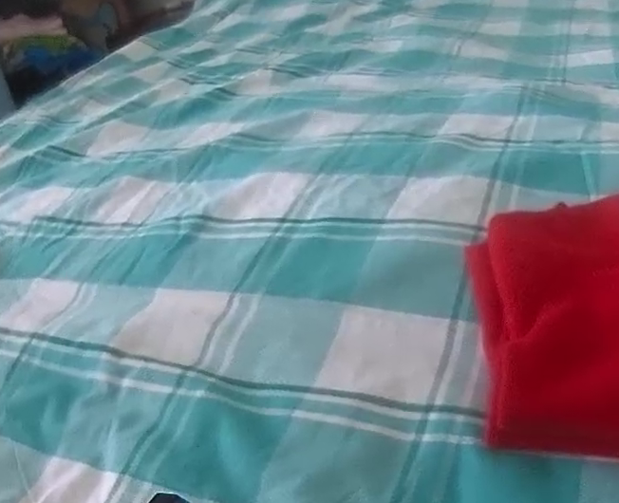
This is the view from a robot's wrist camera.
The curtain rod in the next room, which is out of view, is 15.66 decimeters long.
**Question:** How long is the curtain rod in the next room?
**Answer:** The curtain rod is 15.66 decimeters long.

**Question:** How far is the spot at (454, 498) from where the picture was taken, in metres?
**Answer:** That's 0.282 meters.

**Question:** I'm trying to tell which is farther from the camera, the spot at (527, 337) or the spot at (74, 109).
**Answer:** The farther one is the spot at (74, 109).

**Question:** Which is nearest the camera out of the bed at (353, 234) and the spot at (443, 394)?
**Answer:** The closer one is the spot at (443, 394).

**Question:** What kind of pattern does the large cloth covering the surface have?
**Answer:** It has a checked plaid pattern with thin dark and white lines running across it.

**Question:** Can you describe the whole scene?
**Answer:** A teal and white checked cloth is spread over a wide, flat surface, probably a bed. A folded red piece of fabric lies on it at the right side. Some dark and colorful things are blurred in the top left corner, and a small part of a dark object shows at the bottom edge.

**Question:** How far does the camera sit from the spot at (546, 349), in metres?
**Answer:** Estimated at 0.302 meters.

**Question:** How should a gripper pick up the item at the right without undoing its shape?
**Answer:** Pinch all of its layers together gently and lift it slowly, keeping it level so it doesn't unfold.

